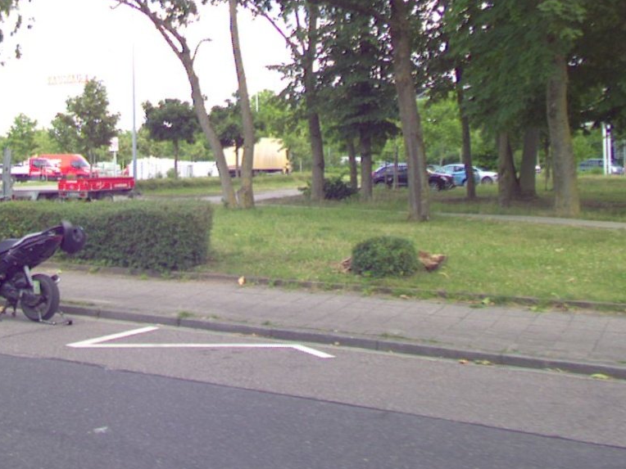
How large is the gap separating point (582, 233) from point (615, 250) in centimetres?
247

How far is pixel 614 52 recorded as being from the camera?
21.0 meters

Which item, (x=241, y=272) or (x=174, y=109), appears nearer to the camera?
(x=241, y=272)

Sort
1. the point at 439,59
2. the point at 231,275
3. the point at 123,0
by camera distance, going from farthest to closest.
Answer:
the point at 439,59 → the point at 123,0 → the point at 231,275

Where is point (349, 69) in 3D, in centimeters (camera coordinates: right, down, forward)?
(117, -535, 2787)

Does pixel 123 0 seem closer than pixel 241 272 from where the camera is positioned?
No

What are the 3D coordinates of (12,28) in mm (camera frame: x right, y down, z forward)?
(-8904, -5991, 22998)

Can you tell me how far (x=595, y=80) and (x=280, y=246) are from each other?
35.2 feet

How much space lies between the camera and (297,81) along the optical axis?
1134 inches

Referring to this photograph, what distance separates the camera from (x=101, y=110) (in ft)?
132

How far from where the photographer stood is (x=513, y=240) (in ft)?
50.6

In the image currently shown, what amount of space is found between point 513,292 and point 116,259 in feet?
16.4

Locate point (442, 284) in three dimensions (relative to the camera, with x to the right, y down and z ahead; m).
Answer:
(1.40, 0.52, 9.96)

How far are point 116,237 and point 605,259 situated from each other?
6.57 m

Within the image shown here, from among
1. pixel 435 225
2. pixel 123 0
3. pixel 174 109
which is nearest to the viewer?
pixel 435 225

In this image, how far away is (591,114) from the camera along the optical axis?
22.6 m

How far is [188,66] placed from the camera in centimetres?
2405

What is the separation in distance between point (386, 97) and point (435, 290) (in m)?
18.3

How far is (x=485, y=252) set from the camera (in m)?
13.1

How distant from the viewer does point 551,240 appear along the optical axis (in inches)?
611

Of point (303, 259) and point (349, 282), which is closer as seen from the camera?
point (349, 282)

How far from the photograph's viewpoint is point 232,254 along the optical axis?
12674 mm

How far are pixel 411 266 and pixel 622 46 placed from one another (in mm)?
12988
